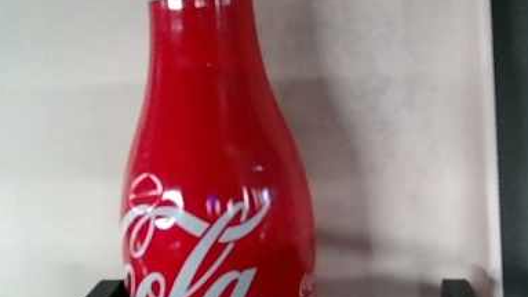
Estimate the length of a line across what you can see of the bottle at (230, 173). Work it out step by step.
Physical span ≈ 4.6 cm
Opposite edges: (125, 178), (304, 170)
Span in pixels = √((304 - 125)² + (178 - 170)²) = 179 px
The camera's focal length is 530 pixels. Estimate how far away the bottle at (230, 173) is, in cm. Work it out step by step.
Distance = focal length × physical span / span in pixels = 530 × 4.6 / 179 = 13.6 cm
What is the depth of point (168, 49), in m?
0.13
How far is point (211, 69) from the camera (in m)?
0.13
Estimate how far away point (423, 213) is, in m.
0.16
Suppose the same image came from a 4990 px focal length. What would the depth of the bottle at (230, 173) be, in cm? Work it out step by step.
Distance = focal length × physical span / span in pixels = 4990 × 4.6 / 179 = 128.2 cm
